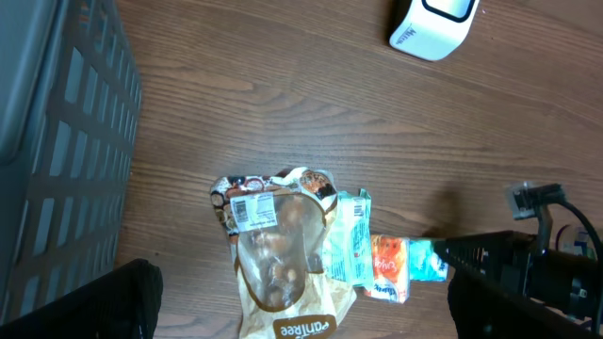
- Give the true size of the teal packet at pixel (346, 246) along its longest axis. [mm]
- 109 mm.
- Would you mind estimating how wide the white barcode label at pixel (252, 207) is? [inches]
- 1.9 in.
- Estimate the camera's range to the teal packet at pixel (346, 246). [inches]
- 14.8 in.
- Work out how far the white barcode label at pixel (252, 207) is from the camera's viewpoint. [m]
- 0.338 m.
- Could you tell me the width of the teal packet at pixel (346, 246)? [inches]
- 2.2 in.
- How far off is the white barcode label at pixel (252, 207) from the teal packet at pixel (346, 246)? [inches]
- 5.0 in.
